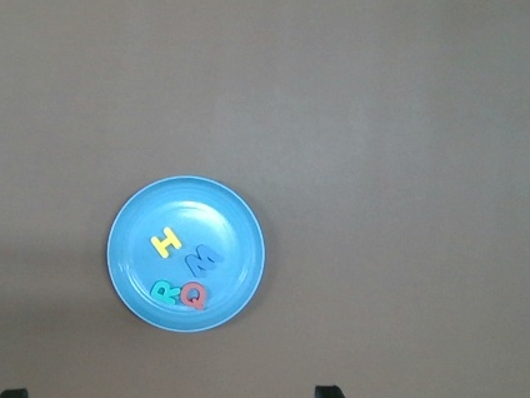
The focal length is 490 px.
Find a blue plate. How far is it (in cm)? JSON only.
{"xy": [186, 239], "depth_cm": 62.2}
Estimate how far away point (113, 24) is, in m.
0.619
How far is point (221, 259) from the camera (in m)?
0.622
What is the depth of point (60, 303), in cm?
63.4
